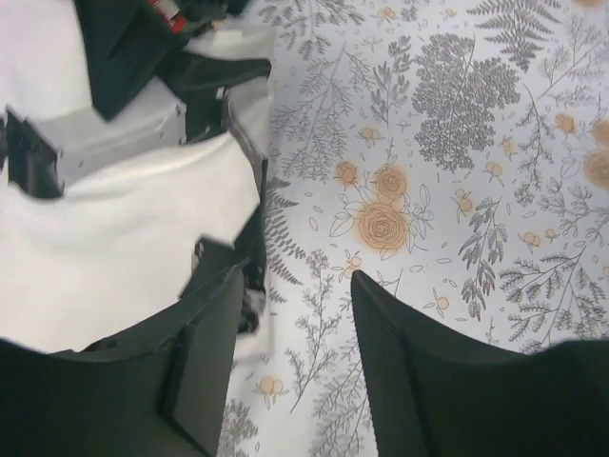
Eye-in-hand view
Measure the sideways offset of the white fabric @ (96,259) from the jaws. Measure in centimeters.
I'd say 14.3 cm to the left.

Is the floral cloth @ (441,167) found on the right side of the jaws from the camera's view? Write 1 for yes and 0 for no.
1

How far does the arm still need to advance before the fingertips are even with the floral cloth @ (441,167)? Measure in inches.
The floral cloth @ (441,167): 6.9 in.

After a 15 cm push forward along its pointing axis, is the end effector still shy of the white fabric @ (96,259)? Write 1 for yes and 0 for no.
0

